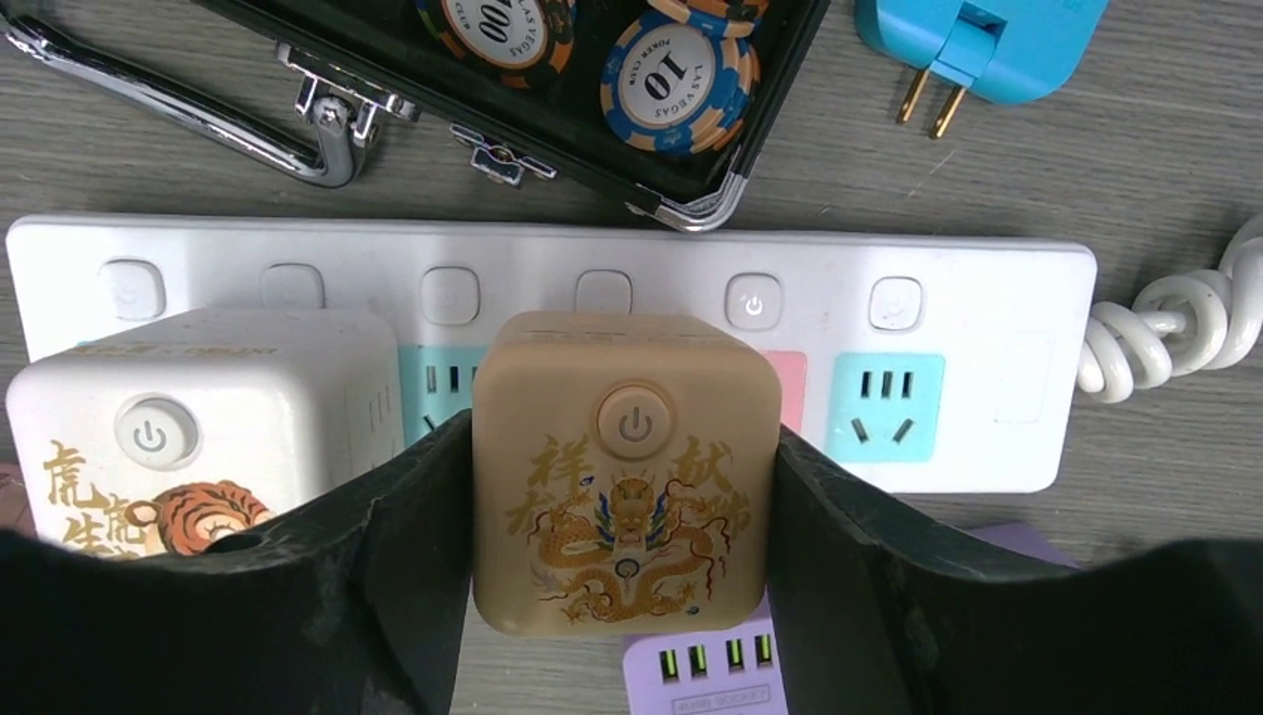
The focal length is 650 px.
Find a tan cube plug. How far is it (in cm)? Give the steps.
Position in the image: (624, 462)
Edge pixels: (474, 474), (772, 474)
Span in the image = 772 - 474 = 298 px
True span ≈ 5.4 cm
Depth = focal length * true span / span in the image = 650 * 5.4 / 298 = 11.8 cm
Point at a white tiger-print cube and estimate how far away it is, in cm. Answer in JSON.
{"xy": [194, 423], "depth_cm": 12.0}
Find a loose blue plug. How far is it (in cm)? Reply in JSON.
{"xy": [983, 36], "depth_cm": 18.3}
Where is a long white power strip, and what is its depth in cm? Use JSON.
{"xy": [983, 307], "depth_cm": 18.6}
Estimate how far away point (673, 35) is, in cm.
16.6
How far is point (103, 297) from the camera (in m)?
0.17
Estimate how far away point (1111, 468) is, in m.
0.24
